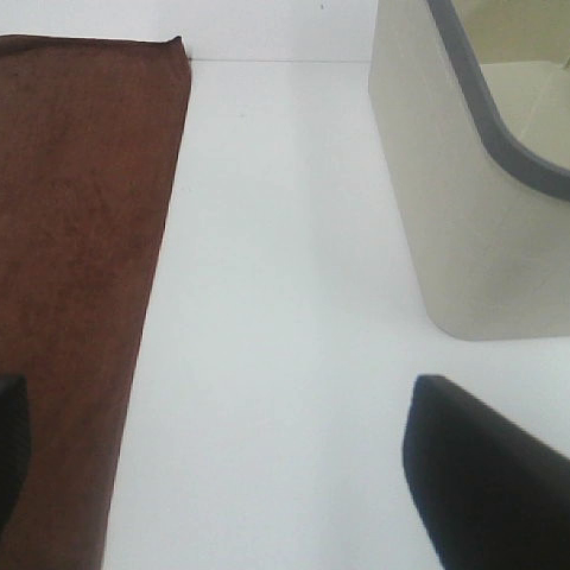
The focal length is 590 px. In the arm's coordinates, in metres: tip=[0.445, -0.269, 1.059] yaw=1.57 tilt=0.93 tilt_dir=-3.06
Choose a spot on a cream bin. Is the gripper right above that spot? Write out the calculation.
Cream bin: at (479, 202)
Spot straight below the gripper: (259, 568)
Offset right in the picture: about 0.140 m
Offset up in the picture: about 0.176 m
Picture right, in the arm's axes = (cos(yaw), sin(yaw)) = (cos(1.57), sin(1.57)) = (0.001, 1.000)
Picture up, in the arm's axes = (-sin(yaw), cos(yaw)) = (-1.000, 0.001)
Move = offset right * picture right + offset up * picture up = 0.140 * (0.001, 1.000) + 0.176 * (-1.000, 0.001) = (-0.176, 0.140) m
Goal = tip + move = (0.445, -0.269) + (-0.176, 0.140) = (0.269, -0.129) m
Distance to move = sqrt((-0.176)^2 + 0.140^2) = 0.225 m
Lined up (within 0.02 m)? 0.225 >= 0.02, so no
